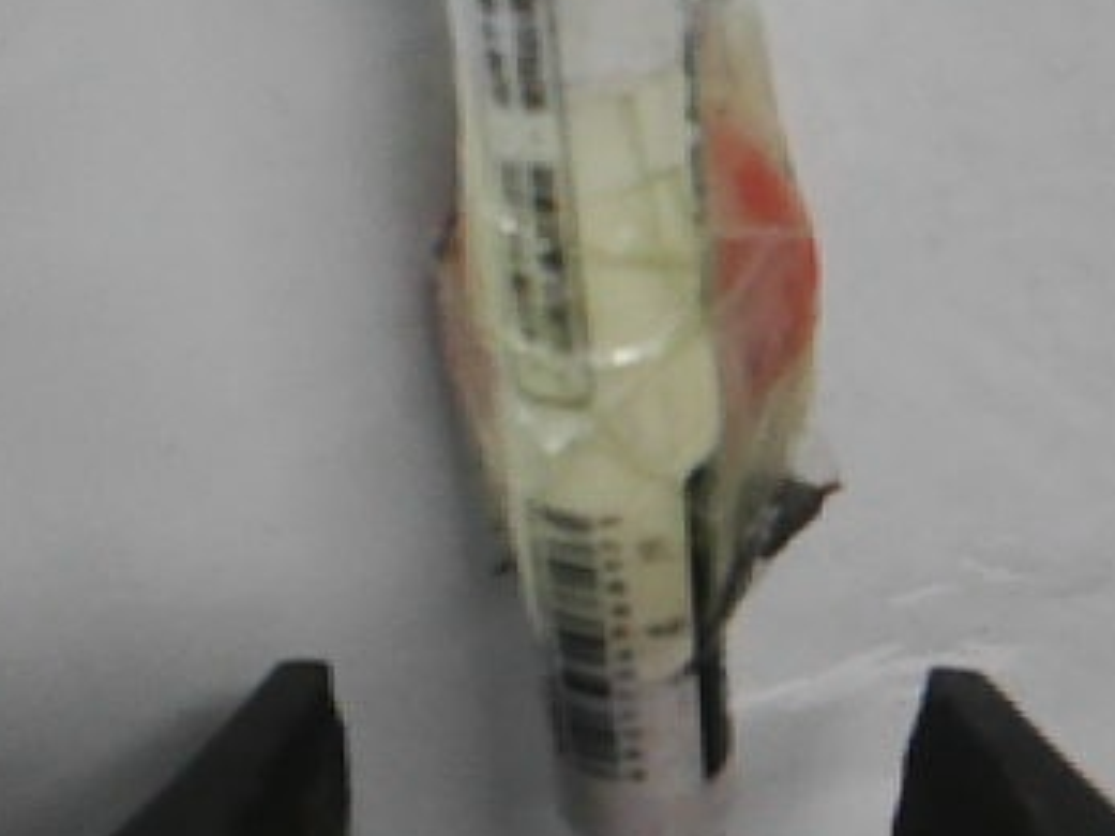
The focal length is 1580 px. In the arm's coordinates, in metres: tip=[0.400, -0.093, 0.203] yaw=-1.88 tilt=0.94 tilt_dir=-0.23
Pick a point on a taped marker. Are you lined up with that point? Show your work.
Taped marker: pixel (576, 361)
Going straight down, the gripper lands at: (619, 779)
Error right in the image ≈ -0.001 m
Error up in the image ≈ 0.009 m
Image right, in the arm's axes = (cos(yaw), sin(yaw)) = (cos(-1.88), sin(-1.88)) = (-0.304, -0.953)
Image up, in the arm's axes = (-sin(yaw), cos(yaw)) = (0.953, -0.304)
Move = error right × image right + error up × image up = -0.001 × (-0.304, -0.953) + 0.009 × (0.953, -0.304) = (0.009, -0.002) m
Target = tip + move = (0.400, -0.093) + (0.009, -0.002) = (0.409, -0.095) m
Distance to move = √(0.009² + (-0.002)²) = 0.009 m
Lined up (within 0.02 m)? 0.009 < 0.02, so yes
